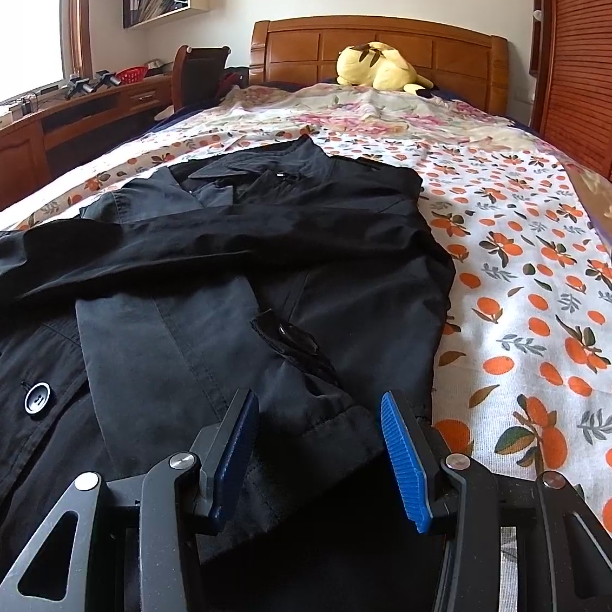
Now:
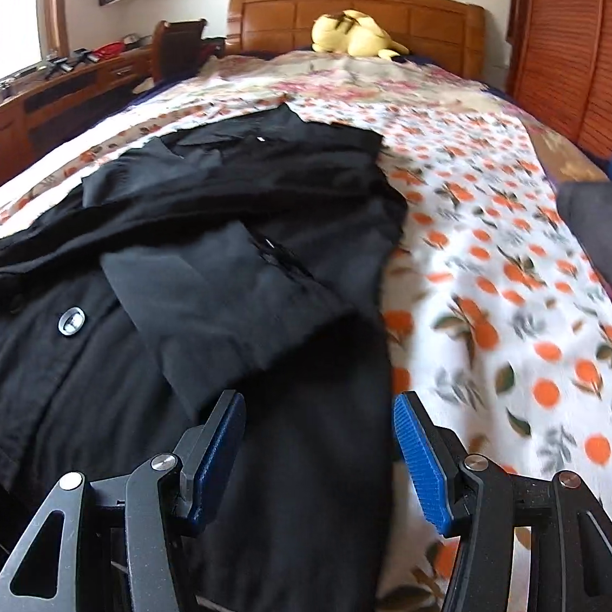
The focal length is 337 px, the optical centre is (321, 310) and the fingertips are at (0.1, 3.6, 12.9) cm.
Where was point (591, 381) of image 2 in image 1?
out of view
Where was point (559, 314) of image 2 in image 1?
out of view
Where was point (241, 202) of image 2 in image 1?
[249, 246]
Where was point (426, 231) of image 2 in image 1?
[475, 298]
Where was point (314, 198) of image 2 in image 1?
[342, 251]
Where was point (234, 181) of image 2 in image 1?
[245, 222]
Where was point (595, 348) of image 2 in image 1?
out of view
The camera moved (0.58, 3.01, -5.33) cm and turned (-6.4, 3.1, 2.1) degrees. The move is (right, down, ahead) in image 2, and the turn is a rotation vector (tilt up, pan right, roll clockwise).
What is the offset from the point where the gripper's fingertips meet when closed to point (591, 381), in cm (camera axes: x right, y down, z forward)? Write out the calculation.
Match in image 1: out of view, so can't triangulate
Depth by eye: about 16.7 cm
Right of the camera: about 18.1 cm
Down from the camera: about 4.8 cm
From the fingertips = (right, down, depth) - fingertips = (18.1, 4.8, 16.7) - (0.1, 3.6, 12.9) = (18.0, 1.2, 3.8) cm
Would the fingertips close on that exact spot? no
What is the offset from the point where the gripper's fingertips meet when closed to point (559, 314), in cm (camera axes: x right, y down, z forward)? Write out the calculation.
Match in image 1: out of view, so can't triangulate
Depth by eye: about 22.3 cm
Right of the camera: about 19.4 cm
Down from the camera: about 0.3 cm
From the fingertips = (right, down, depth) - fingertips = (19.4, 0.3, 22.3) - (0.1, 3.6, 12.9) = (19.3, -3.3, 9.4) cm
Would the fingertips close on that exact spot? no
